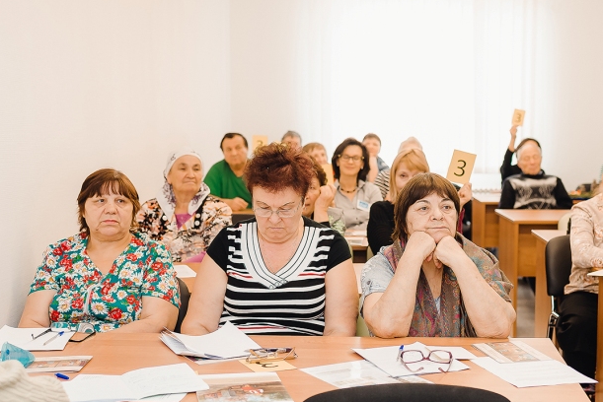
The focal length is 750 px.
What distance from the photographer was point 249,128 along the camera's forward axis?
335 inches

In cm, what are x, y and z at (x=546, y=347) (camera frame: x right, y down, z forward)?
(70, 42, 208)

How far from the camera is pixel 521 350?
2049 mm

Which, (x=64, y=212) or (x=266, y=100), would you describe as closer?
(x=64, y=212)

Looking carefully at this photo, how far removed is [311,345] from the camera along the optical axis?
2.17 meters

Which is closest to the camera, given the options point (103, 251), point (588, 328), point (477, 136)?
point (103, 251)

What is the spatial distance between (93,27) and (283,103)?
186 inches

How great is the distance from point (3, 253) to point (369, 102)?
6.08 meters

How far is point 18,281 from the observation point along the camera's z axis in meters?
2.98

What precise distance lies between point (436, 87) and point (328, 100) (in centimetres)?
124

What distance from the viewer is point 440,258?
226 centimetres

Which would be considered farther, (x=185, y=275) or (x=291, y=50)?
(x=291, y=50)

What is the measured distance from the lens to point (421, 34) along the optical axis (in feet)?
27.6

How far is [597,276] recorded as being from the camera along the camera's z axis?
10.9 feet

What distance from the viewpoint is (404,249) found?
2.43 m

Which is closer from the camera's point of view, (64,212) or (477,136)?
(64,212)

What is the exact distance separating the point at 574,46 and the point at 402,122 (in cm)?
213

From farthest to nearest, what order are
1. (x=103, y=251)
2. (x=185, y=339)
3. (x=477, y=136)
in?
(x=477, y=136), (x=103, y=251), (x=185, y=339)

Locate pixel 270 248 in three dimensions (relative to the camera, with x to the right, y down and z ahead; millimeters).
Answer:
(-102, 163, 2557)

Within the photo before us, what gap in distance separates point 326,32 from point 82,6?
500 cm

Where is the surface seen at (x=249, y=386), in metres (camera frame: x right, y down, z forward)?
(-0.12, 0.45, 1.80)

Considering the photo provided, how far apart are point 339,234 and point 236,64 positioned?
615cm

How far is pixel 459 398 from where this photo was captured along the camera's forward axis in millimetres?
1456
